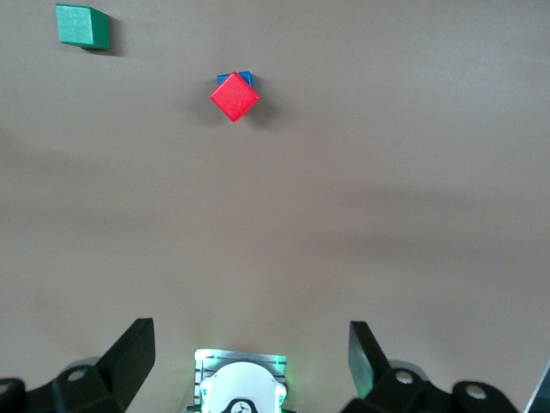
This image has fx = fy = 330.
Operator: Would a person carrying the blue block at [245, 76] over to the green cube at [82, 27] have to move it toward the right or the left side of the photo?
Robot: Left.
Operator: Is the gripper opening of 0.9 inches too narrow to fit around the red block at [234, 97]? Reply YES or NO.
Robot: YES.
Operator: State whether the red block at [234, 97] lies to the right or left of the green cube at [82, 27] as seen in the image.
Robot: Right.
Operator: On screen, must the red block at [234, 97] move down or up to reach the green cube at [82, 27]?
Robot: Up.
